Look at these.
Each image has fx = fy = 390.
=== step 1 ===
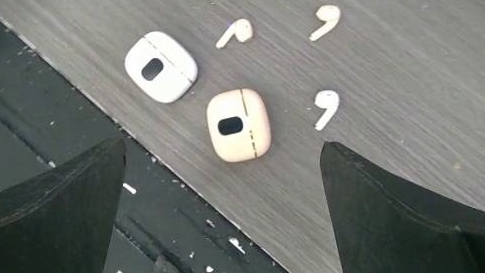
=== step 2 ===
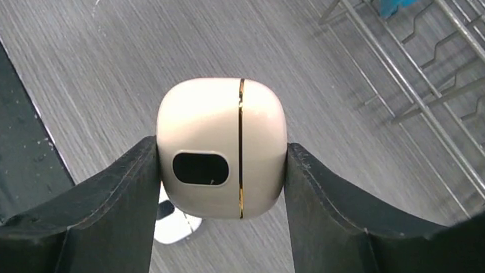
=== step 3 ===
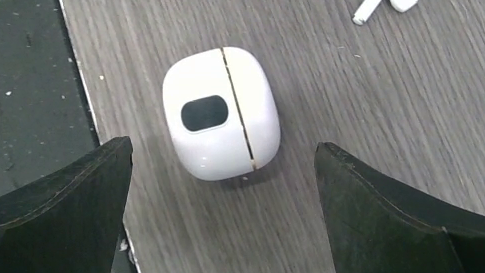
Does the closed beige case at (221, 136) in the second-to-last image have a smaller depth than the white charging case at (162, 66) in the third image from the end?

Yes

